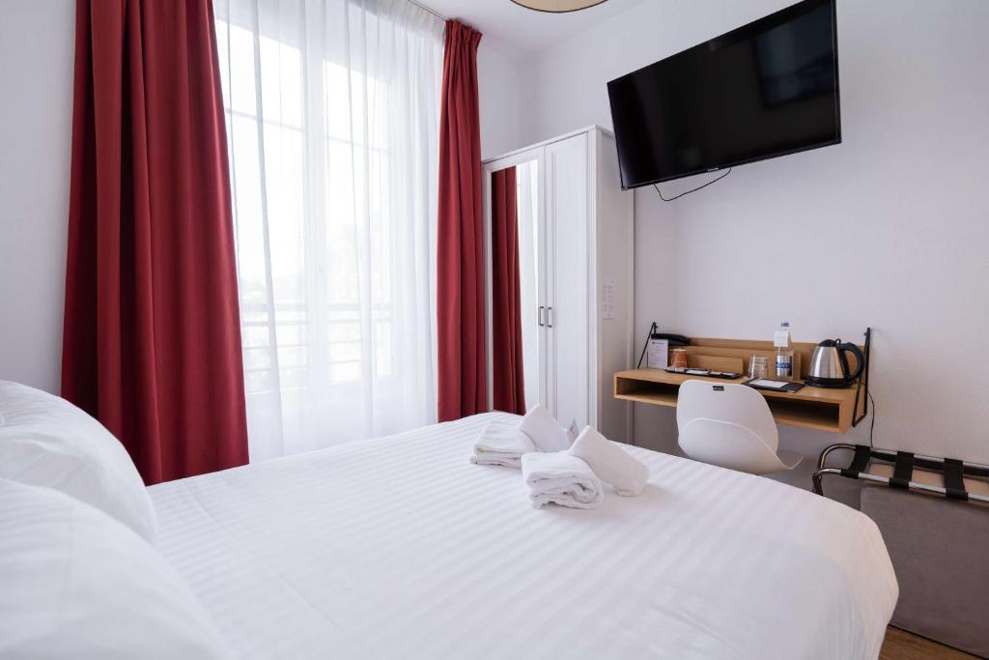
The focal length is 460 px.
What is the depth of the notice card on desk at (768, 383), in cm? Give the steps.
Opposite edges: (747, 381), (786, 385)
True size ≈ 18.3 cm
Size in pixels = √((786 - 747)² + (385 - 381)²) = 39 px
Distance = focal length × true size / size in pixels = 460 × 18.3 / 39 = 215.8 cm
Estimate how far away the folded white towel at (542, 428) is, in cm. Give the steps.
Opposite edges: (526, 412), (567, 449)
True size ≈ 20.0 cm
Size in pixels = √((567 - 526)² + (449 - 412)²) = 55 px
Distance = focal length × true size / size in pixels = 460 × 20.0 / 55 = 167.3 cm
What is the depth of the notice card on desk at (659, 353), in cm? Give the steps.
Opposite edges: (658, 338), (658, 369)
True size ≈ 18.7 cm
Size in pixels = 369 - 338 = 31 px
Distance = focal length × true size / size in pixels = 460 × 18.7 / 31 = 277.5 cm
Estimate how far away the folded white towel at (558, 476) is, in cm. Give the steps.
Opposite edges: (522, 480), (600, 480)
True size ≈ 21.1 cm
Size in pixels = 600 - 522 = 78 px
Distance = focal length × true size / size in pixels = 460 × 21.1 / 78 = 124.4 cm
